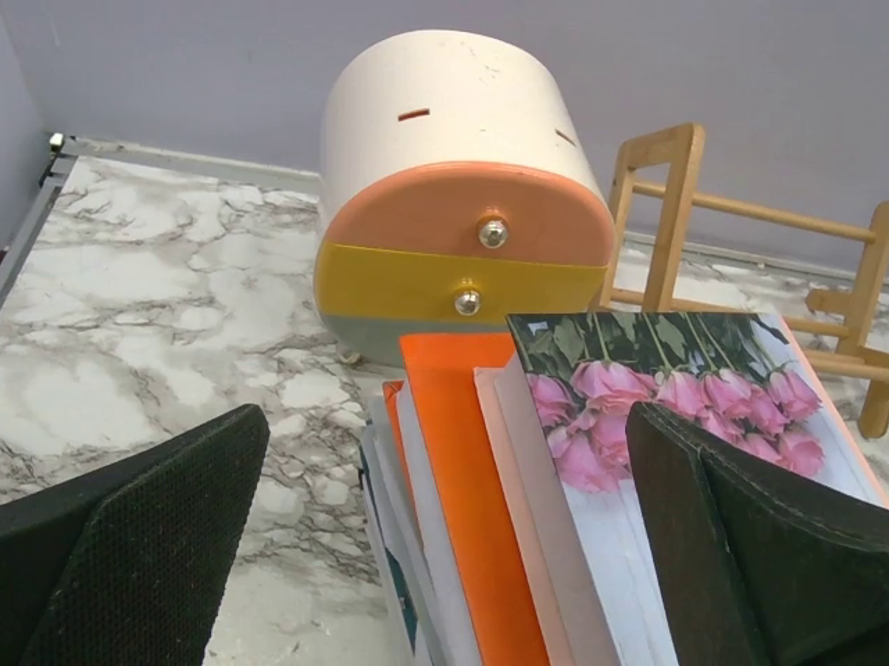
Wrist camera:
Query: Do you know how far the fingertips are from the orange book located at (442, 354), in mm?
Result: approx. 123 mm
